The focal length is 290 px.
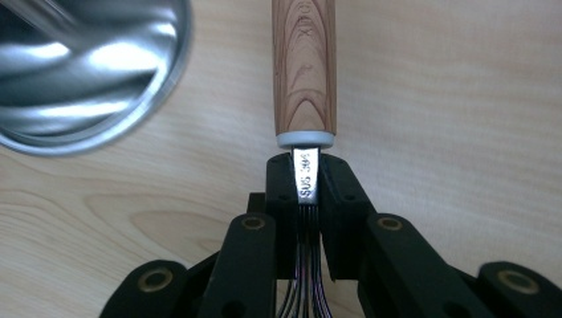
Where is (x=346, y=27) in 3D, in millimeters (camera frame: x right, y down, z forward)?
(37, -74, 162)

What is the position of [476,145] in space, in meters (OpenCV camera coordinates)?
(0.098, -0.007, 0.143)

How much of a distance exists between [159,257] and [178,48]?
11.4 centimetres

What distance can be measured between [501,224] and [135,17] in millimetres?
221

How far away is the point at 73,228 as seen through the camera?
0.488 ft

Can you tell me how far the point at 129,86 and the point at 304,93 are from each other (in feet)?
0.370

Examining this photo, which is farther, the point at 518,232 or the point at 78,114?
the point at 78,114

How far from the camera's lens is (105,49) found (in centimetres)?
16.1

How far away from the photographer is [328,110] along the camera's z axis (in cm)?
9.7

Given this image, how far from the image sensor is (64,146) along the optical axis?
156 mm

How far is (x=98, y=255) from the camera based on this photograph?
0.476 ft

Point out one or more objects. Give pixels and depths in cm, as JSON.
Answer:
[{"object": "whisk", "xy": [305, 174], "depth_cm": 9.5}]

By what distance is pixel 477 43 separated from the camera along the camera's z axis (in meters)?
0.155

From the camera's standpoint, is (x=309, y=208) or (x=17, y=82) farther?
(x=17, y=82)

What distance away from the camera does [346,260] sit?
0.078 metres

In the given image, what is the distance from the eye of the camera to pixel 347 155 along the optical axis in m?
0.147

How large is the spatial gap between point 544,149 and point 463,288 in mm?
136
